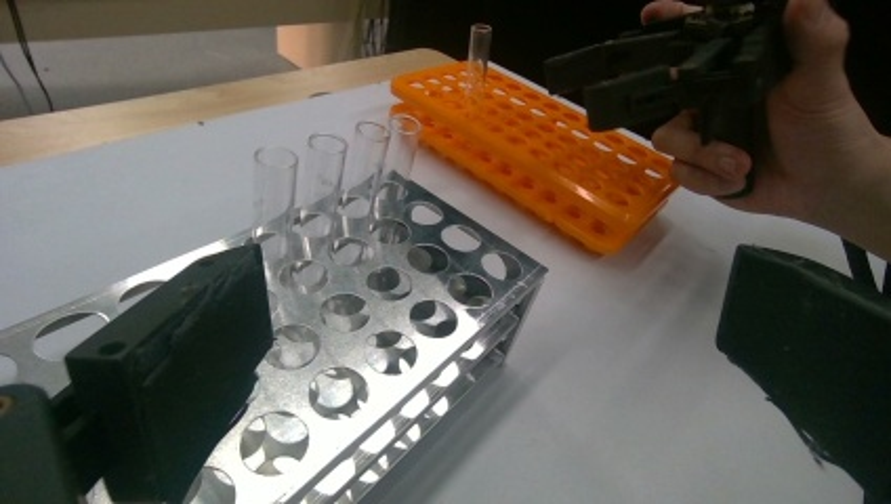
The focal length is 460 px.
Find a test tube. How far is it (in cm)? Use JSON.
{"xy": [316, 194], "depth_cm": 18.6}
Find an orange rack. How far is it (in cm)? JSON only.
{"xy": [585, 177], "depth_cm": 33.5}
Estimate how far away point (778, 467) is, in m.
0.239
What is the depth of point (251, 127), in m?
0.389
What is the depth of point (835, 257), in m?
0.409
